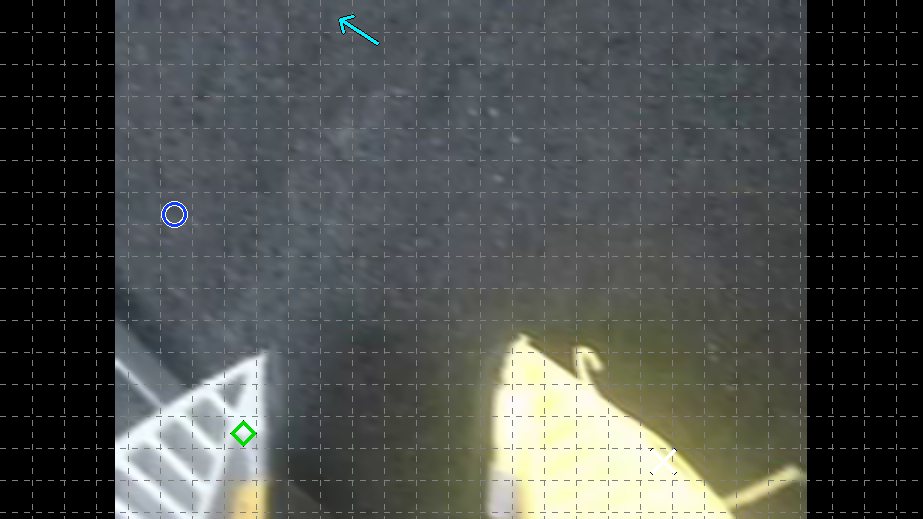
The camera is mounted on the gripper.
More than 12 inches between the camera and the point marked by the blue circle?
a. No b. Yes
a
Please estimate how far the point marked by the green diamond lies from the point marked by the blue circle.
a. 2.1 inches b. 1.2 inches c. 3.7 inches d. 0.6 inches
b
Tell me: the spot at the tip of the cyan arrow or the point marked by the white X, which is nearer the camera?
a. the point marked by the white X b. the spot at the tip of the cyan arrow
a
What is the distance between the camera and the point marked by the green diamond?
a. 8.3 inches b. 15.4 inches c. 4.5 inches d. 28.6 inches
c
